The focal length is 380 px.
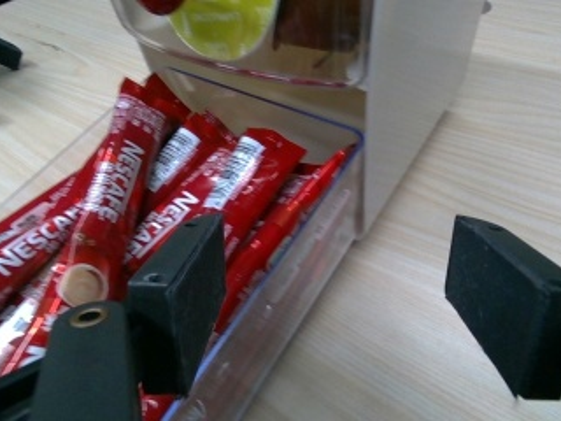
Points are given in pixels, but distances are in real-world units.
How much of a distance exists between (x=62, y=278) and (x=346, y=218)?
10.9cm

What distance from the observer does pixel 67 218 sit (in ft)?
0.501

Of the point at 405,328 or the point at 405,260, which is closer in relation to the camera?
the point at 405,328

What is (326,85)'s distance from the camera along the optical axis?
132mm

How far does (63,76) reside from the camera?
0.387 meters

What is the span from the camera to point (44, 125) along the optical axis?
33.4cm

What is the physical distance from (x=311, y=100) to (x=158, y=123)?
7.2cm

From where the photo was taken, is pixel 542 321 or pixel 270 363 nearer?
pixel 542 321

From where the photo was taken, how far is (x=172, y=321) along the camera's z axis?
0.220 ft

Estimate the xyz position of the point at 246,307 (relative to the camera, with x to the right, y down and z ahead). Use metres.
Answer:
(-0.010, 0.030, 0.118)

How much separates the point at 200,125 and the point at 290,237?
8.4 centimetres

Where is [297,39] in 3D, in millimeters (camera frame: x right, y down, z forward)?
(6, -57, 127)

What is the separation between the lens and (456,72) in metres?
0.227

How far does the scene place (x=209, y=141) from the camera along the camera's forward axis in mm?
182

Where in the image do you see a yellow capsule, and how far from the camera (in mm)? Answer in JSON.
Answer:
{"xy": [221, 21], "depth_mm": 136}

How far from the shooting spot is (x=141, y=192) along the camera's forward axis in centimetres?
15.3

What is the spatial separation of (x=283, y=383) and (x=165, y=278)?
123mm

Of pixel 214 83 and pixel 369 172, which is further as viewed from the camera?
pixel 214 83

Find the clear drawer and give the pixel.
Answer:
(297,290)
